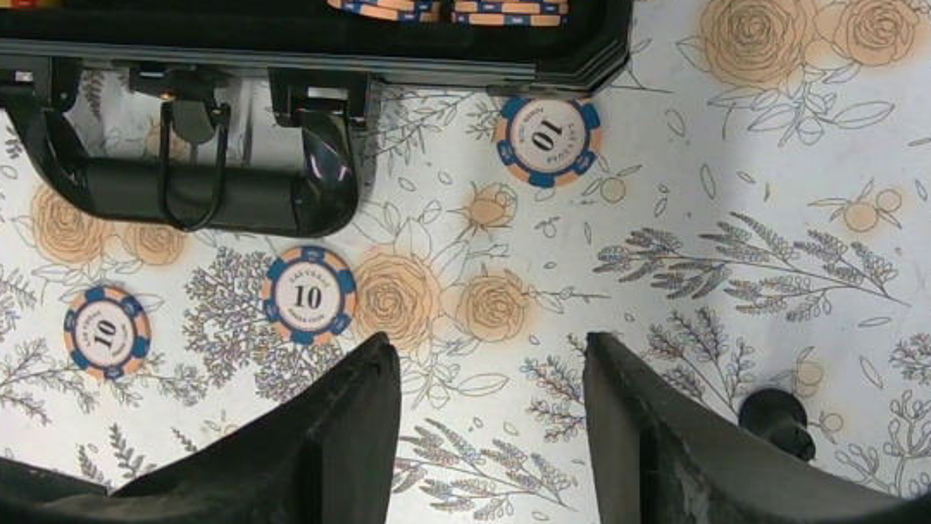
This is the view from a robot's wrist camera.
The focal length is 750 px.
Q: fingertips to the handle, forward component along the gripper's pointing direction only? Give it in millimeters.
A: 114
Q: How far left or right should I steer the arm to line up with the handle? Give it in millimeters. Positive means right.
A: -74
